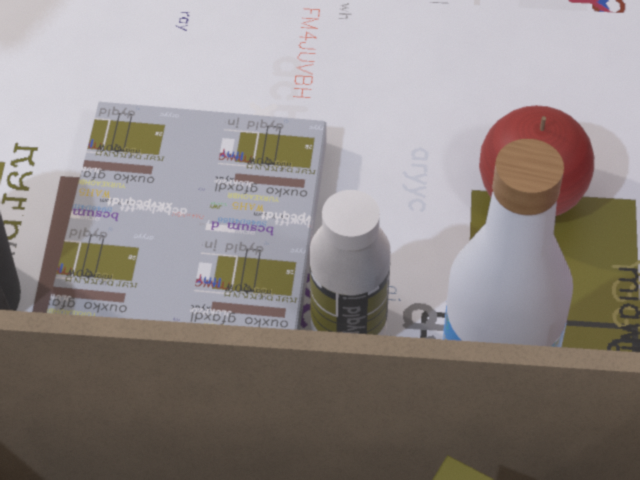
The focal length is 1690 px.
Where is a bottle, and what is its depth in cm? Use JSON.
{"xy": [350, 267], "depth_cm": 88.7}
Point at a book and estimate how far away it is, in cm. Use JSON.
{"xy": [192, 217], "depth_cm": 98.7}
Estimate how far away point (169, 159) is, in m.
1.01
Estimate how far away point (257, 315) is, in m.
0.95
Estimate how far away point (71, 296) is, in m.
0.95
